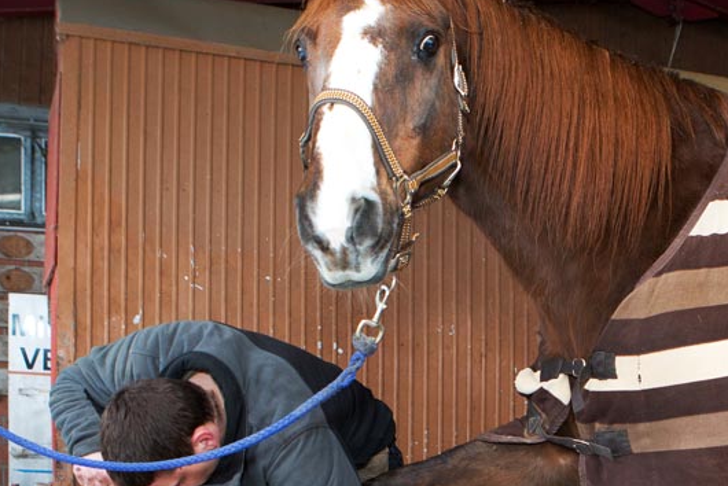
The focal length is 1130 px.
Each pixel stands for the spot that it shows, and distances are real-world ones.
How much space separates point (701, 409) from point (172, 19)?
9.79ft

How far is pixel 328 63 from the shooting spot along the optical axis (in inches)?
72.9

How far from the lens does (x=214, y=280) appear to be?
411 centimetres

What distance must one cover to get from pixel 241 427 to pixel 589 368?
649mm

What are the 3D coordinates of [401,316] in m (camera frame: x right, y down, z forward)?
(0.15, 0.28, 4.34)

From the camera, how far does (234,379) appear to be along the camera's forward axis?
6.88 feet

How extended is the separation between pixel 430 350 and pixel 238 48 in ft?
4.42

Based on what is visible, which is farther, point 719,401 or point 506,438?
point 506,438

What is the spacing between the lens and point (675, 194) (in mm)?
2012

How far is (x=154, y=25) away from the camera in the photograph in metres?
4.21

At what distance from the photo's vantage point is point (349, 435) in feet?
7.91

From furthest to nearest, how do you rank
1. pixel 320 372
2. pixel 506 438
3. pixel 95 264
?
1. pixel 95 264
2. pixel 320 372
3. pixel 506 438

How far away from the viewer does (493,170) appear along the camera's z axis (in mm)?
2020

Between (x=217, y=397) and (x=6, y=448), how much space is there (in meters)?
4.12

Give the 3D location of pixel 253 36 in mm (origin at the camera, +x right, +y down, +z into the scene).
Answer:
(-420, -787, 4399)

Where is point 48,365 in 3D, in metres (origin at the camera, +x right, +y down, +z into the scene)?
(-1.40, 0.55, 5.08)

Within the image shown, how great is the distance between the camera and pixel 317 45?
1892mm

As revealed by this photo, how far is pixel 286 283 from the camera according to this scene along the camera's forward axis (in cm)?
418

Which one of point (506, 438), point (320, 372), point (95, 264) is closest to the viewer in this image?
point (506, 438)

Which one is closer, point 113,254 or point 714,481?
point 714,481

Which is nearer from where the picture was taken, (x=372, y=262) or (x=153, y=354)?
(x=372, y=262)

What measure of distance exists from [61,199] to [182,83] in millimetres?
615

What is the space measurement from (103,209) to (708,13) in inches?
162
